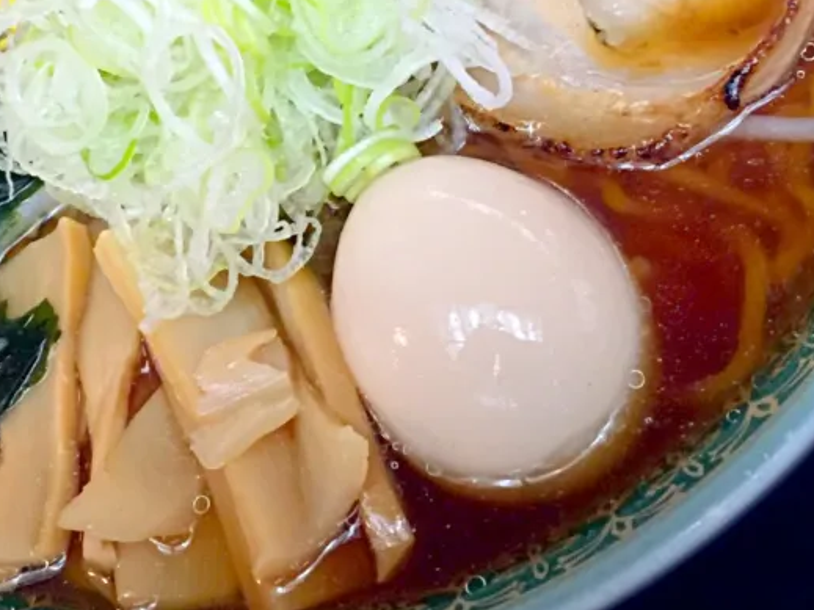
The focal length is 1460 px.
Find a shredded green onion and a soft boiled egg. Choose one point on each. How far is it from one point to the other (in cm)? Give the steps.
Shredded green onion: pixel (226, 38), depth ≈ 23.3 cm
Soft boiled egg: pixel (491, 326), depth ≈ 20.8 cm
Offset across the image ≈ 5.8 cm
Depth offset = 23.3 - 20.8 = 2.5 cm
Straight-line distance = √(offset across the image² + depth offset²) = √(5.8² + 2.5²) = 6.3 cm
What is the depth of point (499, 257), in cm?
21.2
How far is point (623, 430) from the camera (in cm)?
21.2
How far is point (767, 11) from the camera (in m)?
0.226
